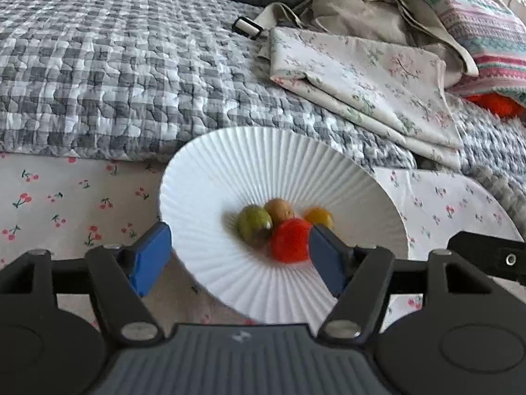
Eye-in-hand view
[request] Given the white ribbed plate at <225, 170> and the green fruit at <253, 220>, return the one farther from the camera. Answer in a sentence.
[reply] The farther one is the white ribbed plate.
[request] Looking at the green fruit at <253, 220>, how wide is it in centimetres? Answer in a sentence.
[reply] I'd say 2.9 cm.
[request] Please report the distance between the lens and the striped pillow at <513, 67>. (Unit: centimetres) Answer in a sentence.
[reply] The camera is 50.6 cm from the striped pillow at <513, 67>.
